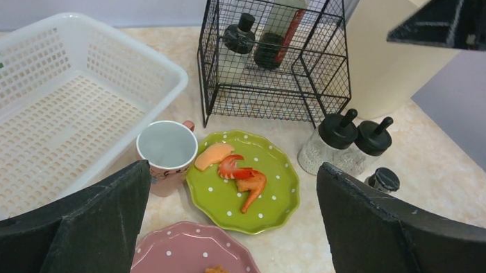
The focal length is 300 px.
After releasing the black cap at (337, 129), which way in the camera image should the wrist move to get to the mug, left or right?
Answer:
Left.
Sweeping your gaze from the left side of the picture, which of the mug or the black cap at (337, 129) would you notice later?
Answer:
The black cap.
